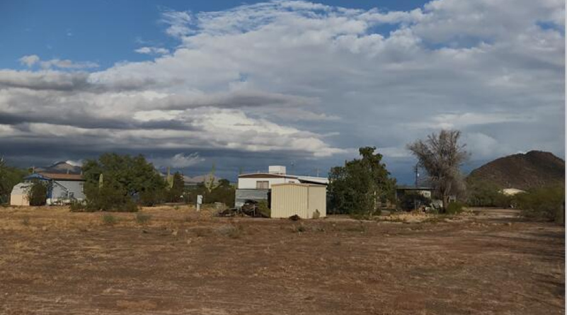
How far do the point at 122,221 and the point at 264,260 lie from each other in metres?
22.6

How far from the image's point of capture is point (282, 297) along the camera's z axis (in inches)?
432

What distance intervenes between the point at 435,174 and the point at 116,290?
175 ft

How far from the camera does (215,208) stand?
53.0 m

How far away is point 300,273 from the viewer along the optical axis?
45.9 feet

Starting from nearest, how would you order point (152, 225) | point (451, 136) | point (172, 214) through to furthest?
point (152, 225)
point (172, 214)
point (451, 136)

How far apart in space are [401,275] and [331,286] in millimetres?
2574

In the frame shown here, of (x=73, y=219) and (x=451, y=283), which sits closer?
(x=451, y=283)

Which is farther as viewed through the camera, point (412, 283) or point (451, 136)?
point (451, 136)

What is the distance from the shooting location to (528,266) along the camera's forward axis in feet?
51.6

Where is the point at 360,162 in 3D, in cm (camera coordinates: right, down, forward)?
(747, 52, 5162)

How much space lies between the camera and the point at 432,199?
204 ft

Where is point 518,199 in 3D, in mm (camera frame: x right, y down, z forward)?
(21782, 3878, 49375)

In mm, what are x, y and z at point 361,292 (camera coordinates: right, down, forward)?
(1685, 2904, 11461)

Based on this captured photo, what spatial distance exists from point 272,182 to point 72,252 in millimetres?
51620

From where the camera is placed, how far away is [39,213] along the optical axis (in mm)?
48094

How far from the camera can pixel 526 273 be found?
562 inches

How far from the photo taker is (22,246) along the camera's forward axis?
65.2 feet

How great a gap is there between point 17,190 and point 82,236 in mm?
59043

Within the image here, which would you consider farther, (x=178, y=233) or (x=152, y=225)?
(x=152, y=225)

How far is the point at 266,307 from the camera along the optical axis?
9938 millimetres

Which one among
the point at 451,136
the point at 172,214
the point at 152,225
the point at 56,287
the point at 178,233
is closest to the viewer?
the point at 56,287

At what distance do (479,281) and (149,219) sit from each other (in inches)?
1105
